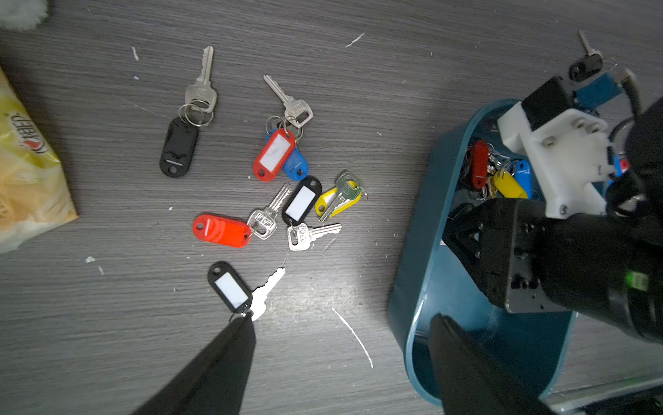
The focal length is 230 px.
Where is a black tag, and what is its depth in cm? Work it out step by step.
Pixel: (183, 133)
Endpoints: (170, 176), (185, 121)
Span in the image = √((185 − 170)² + (176 − 121)²) = 57 px
Physical span ≈ 4.5 cm
Distance from the camera = focal length × physical span / span in the image = 230 × 4.5 / 57 = 18.2 cm
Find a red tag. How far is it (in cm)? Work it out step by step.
Pixel: (277, 150)
Endpoints: (258, 178), (289, 131)
Span in the image = √((289 − 258)² + (178 − 131)²) = 56 px
Physical span ≈ 4.9 cm
Distance from the camera = focal length × physical span / span in the image = 230 × 4.9 / 56 = 20.1 cm
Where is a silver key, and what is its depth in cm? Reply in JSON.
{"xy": [298, 107], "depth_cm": 21.3}
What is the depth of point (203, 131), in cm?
20.1
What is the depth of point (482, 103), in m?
0.260
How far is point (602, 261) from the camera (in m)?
0.114
